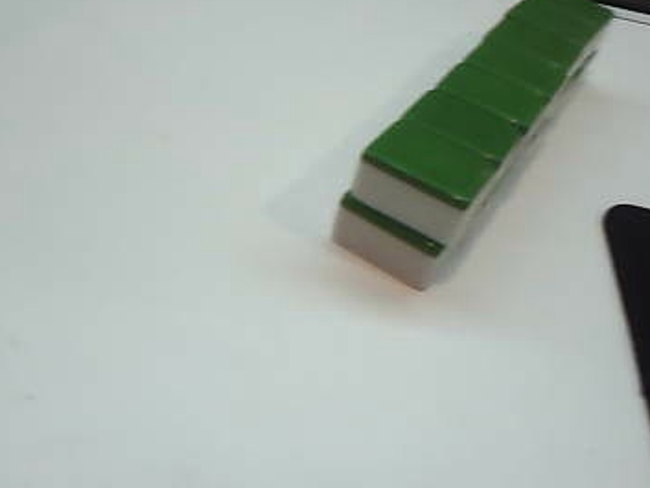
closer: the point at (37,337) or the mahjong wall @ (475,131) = The point at (37,337).
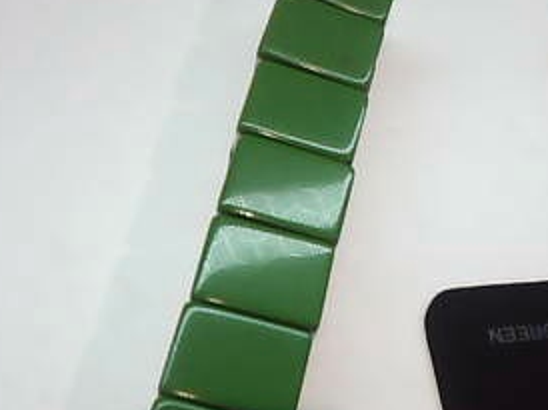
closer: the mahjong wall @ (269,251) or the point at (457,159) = The mahjong wall @ (269,251).
